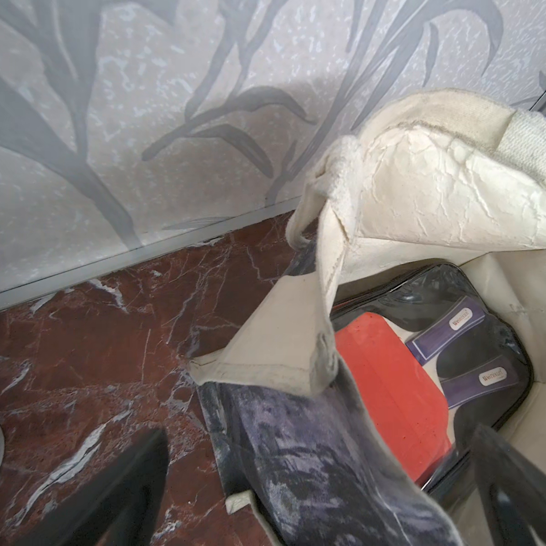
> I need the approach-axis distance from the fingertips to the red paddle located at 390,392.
14.9 cm
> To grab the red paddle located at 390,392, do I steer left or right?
Right
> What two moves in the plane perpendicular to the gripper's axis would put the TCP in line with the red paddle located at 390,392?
Right by 6.8 cm; down by 14.0 cm
